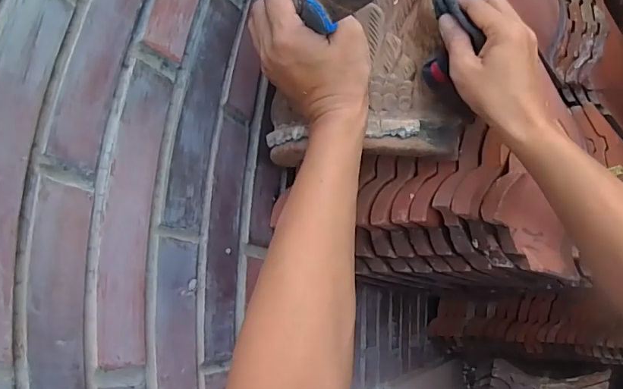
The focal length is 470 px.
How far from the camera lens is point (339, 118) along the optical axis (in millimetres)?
337

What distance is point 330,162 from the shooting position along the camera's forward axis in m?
0.324

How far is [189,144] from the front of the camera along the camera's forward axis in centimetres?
42.2

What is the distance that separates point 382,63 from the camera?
1.306ft

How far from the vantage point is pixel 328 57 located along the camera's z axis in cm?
32.8

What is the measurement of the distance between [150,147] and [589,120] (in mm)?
662

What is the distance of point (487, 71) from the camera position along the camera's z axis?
1.074 feet

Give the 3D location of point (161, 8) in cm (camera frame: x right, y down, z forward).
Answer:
(-14.4, -15.9, 37.9)

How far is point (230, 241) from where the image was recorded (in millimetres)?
472

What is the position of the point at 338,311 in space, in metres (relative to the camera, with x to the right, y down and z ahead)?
(0.016, 0.074, 0.294)

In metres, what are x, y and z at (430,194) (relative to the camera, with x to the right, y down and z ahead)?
(0.119, 0.000, 0.458)

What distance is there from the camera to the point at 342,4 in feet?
0.953

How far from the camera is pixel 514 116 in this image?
1.046ft
